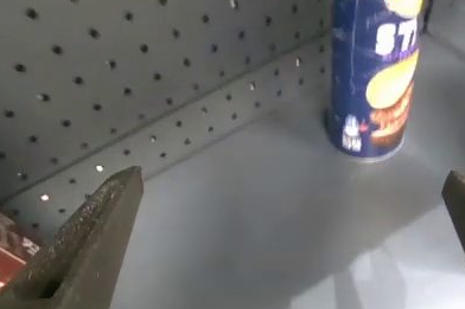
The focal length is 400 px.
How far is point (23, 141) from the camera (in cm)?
26.5
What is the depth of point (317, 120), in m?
0.363
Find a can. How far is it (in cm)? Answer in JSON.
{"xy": [376, 10], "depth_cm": 21.4}
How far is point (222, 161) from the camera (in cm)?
35.1
